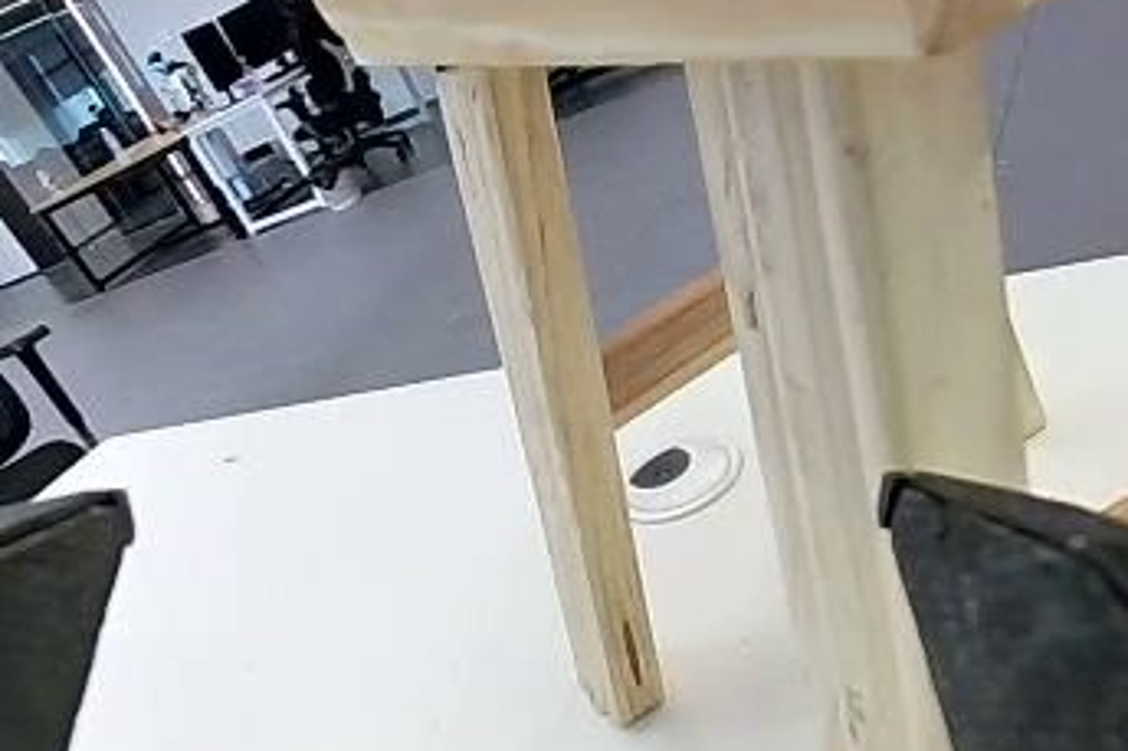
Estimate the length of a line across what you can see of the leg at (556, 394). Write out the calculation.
True size ~ 2.8 cm
Endpoints: (515, 404), (605, 384)
Size in pixels = sqrt((605 - 515)**2 + (404 - 384)**2) = 92 px
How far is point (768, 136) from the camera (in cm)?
12.0
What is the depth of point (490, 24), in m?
0.17
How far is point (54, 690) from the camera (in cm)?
8.5
